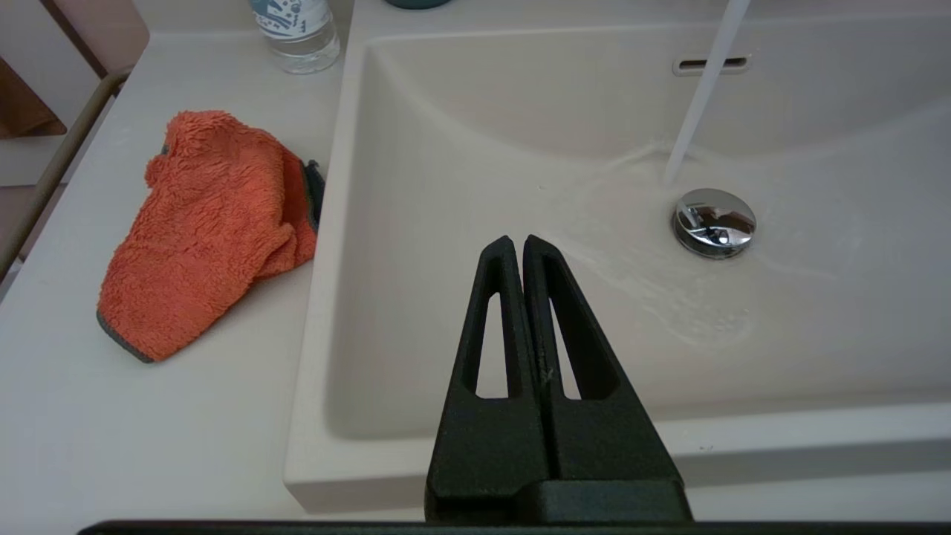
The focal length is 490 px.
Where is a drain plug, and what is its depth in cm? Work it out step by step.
Location: (715, 221)
Opposite edges: (673, 210), (752, 237)
Span in the image = sqrt((752 - 673)^2 + (237 - 210)^2) = 83 px
Physical span: about 6.8 cm
Depth = focal length * physical span / span in the image = 490 * 6.8 / 83 = 40.1 cm
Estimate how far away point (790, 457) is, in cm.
20.9
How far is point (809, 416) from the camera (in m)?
0.205
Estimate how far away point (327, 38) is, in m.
0.436
